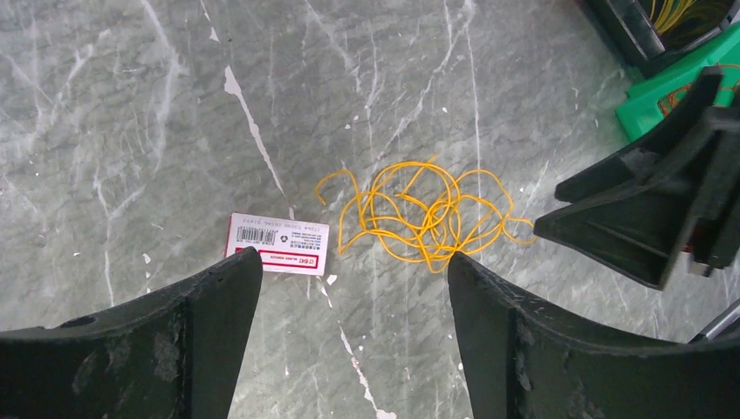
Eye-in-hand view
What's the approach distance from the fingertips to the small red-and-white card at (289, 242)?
about 71 millimeters
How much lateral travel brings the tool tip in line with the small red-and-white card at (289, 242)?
left: 51 millimeters
